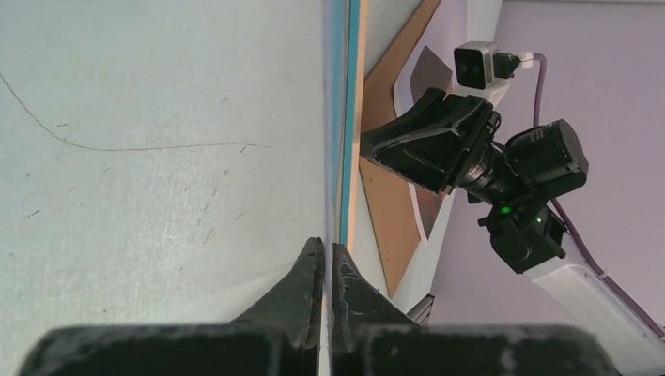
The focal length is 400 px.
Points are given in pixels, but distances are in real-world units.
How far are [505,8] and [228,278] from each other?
0.888m

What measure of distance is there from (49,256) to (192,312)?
0.108 meters

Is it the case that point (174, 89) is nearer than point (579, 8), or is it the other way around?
point (174, 89)

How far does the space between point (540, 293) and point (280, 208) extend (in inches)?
31.20

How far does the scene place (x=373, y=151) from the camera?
0.362m

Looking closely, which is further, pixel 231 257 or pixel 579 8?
pixel 579 8

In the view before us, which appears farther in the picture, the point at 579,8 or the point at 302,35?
the point at 579,8

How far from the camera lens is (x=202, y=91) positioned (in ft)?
0.750

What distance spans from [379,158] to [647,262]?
2.478ft

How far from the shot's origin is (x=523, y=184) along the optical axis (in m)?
0.432

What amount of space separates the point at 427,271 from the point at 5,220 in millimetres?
817

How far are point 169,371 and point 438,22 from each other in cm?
57.5

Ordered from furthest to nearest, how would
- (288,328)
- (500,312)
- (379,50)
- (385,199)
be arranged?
1. (500,312)
2. (385,199)
3. (379,50)
4. (288,328)

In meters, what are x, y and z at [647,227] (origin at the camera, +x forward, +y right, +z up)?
(0.795, 0.632, -0.079)

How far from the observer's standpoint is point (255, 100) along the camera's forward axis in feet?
0.884

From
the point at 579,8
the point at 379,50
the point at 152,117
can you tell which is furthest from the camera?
the point at 579,8

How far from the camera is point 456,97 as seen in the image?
0.408m

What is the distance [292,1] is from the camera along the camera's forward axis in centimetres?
27.7

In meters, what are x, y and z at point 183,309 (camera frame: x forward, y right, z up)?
(0.257, -0.096, -0.079)

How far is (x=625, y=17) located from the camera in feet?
2.611

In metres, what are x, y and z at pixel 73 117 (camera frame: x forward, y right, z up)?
(0.172, -0.110, 0.030)

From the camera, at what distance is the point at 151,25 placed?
194 millimetres

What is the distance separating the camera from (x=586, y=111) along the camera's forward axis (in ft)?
2.739
